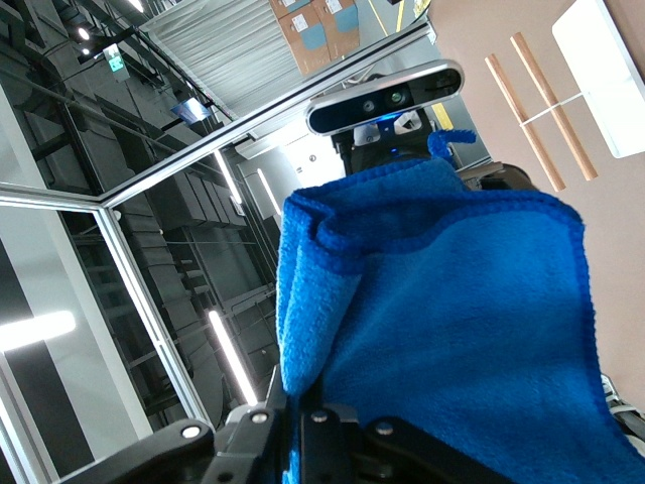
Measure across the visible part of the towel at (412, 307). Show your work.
Physical size ≈ 12.5 cm
Endpoints: (276, 307), (593, 307)
Size in the image = 593 - 276 = 317 px
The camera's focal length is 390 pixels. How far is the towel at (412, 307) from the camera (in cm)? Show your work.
Distance = focal length · physical size / size in the image = 390 · 12.5 / 317 = 15.4 cm
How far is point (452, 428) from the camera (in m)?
0.145
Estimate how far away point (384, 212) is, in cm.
15.7
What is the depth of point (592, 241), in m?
0.797
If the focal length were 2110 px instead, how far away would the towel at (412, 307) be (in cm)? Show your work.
Distance = focal length · physical size / size in the image = 2110 · 12.5 / 317 = 83.2 cm
